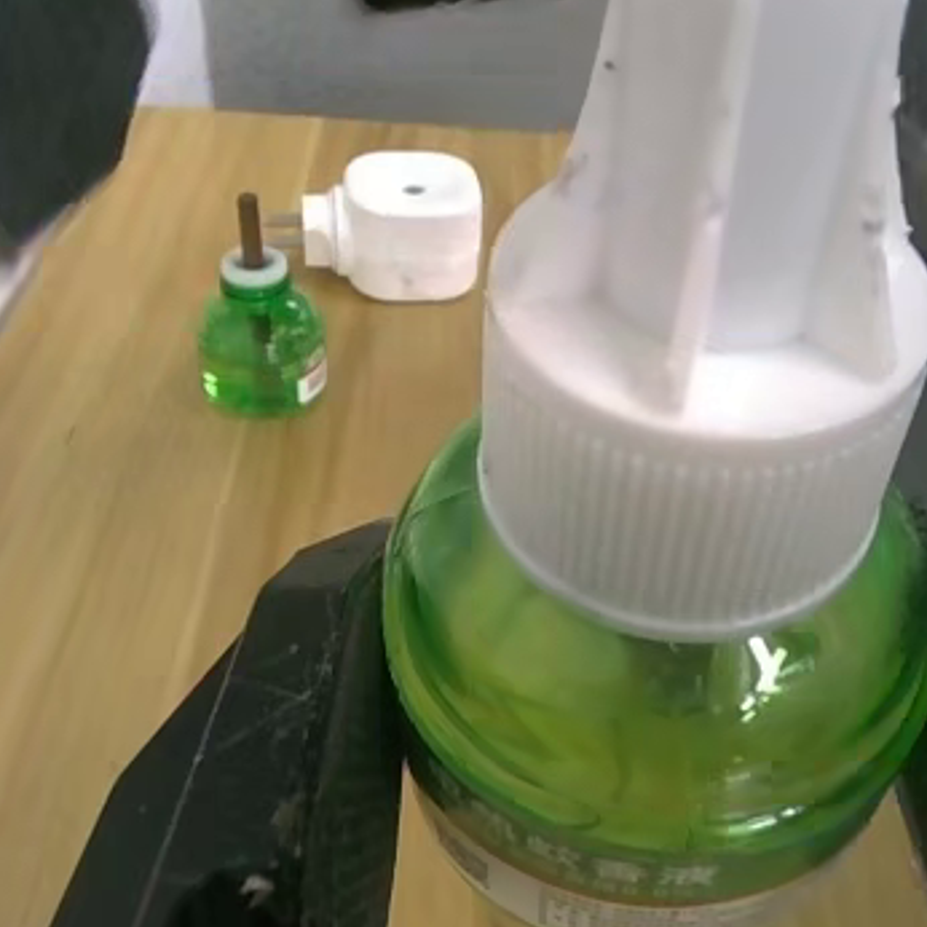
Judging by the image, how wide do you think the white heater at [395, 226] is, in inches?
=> 2.8 in
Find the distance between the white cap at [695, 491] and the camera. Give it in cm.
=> 5.8 cm
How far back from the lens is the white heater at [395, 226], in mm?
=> 409 mm
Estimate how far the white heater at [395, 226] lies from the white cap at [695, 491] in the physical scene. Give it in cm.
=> 36.9 cm
